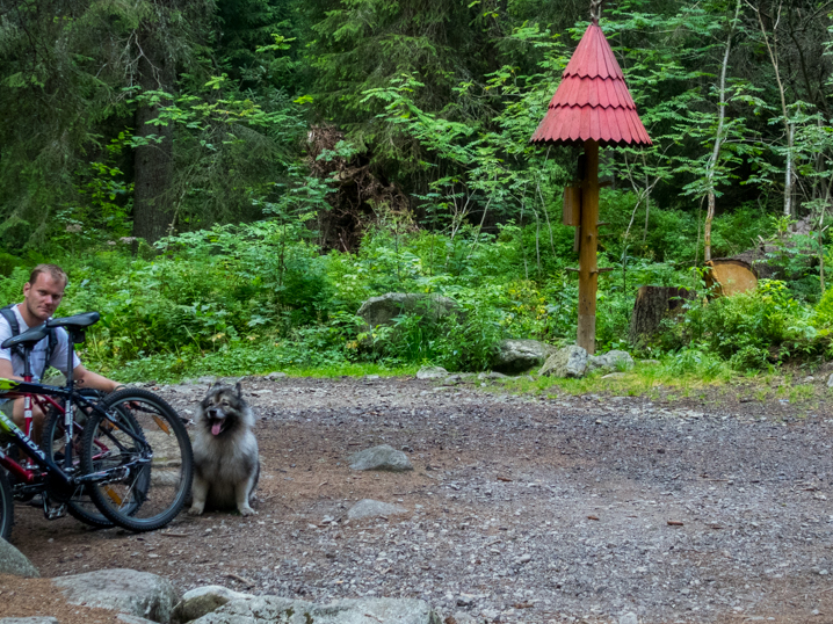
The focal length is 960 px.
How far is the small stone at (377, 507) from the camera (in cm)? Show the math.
Edge pixels: (346, 515), (406, 510)
True size ~ 37.7 cm
Apparent size = sqrt((406 - 346)**2 + (515 - 510)**2) = 60 px
Depth = focal length * true size / apparent size = 960 * 37.7 / 60 = 603.2 cm
